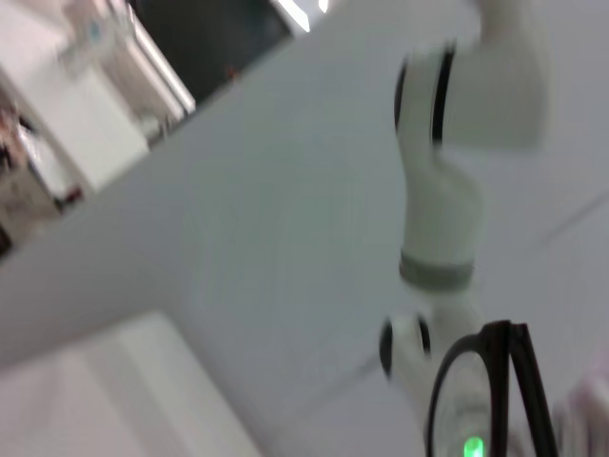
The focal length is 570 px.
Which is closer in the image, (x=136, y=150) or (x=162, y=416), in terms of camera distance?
(x=162, y=416)

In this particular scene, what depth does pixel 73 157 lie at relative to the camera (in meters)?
0.818

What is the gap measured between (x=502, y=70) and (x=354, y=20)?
1.441 feet

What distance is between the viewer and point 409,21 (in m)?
0.702

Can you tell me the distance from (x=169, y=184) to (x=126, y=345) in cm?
21.7

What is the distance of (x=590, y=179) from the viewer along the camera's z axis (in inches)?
27.51

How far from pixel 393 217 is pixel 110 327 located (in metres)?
0.382

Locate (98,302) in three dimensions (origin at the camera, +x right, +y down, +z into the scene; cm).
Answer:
(-26.9, 9.1, 73.5)

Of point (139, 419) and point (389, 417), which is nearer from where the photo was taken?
point (139, 419)

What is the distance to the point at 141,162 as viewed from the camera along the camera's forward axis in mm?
725

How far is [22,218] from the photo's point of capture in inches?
67.66

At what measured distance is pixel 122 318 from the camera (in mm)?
734

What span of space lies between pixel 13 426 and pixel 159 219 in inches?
14.62

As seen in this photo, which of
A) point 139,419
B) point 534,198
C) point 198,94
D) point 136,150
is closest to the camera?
point 139,419

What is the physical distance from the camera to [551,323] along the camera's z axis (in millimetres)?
702

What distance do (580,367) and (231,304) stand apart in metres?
0.432

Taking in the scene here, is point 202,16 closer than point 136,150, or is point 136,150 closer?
point 136,150

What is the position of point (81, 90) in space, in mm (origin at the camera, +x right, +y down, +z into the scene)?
(-426, -259, 1079)

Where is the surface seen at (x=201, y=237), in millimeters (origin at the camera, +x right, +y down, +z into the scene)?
(-138, 9, 726)

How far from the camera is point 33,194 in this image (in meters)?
1.715

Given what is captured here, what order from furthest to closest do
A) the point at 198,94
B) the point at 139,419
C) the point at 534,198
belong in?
the point at 198,94
the point at 534,198
the point at 139,419

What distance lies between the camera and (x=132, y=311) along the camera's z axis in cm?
73.3

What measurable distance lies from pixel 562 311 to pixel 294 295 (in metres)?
0.326
